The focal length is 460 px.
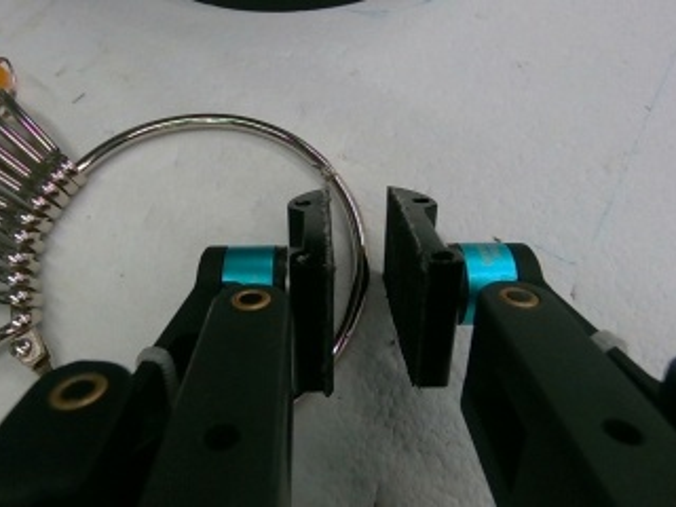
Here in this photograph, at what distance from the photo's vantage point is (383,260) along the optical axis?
0.112m

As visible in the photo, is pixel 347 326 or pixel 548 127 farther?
pixel 548 127

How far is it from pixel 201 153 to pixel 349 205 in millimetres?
45

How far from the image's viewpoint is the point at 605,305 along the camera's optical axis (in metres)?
0.106

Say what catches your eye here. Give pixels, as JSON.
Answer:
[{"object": "big key ring", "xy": [222, 132]}]

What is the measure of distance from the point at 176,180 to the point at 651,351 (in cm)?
12.1

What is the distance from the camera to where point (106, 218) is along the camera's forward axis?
118 mm

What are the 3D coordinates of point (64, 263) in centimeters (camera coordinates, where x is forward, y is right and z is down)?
(11.2, -6.9, 0.2)

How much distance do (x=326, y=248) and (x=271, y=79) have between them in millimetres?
84

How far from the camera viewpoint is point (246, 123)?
0.425ft

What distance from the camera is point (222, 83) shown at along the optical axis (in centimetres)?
14.0

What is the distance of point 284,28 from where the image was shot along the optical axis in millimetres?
151

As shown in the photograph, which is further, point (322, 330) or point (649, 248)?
point (649, 248)

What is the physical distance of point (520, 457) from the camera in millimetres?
56

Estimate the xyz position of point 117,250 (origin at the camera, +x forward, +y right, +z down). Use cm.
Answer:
(11.4, -5.6, -0.1)

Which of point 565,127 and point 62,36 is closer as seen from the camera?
point 565,127

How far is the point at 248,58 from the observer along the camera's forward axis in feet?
0.475

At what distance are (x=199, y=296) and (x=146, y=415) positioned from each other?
0.076 ft
